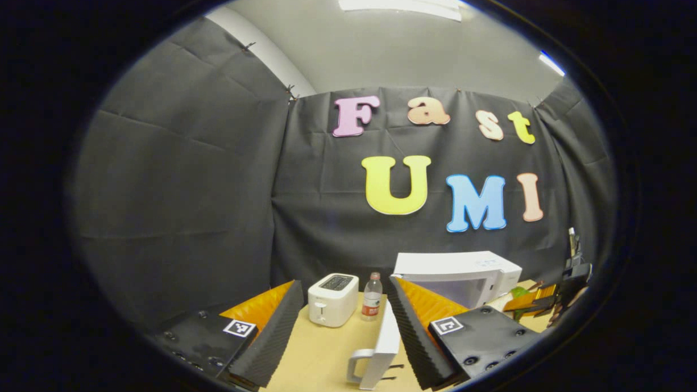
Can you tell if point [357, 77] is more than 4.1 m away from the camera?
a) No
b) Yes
a
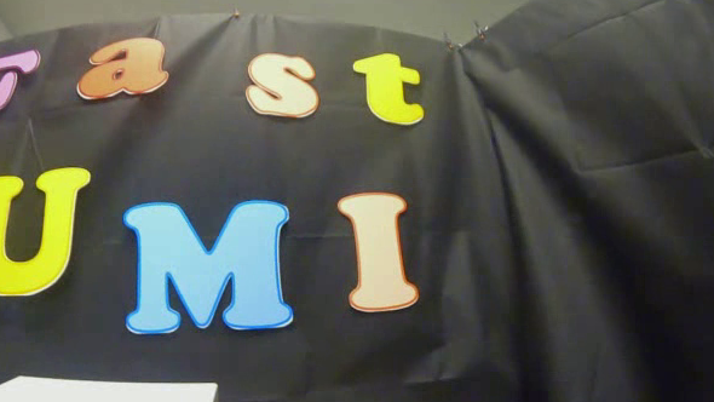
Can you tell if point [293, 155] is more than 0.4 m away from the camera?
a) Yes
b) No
a
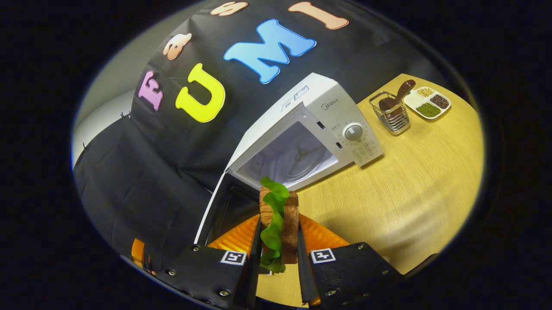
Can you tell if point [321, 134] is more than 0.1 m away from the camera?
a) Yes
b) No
a
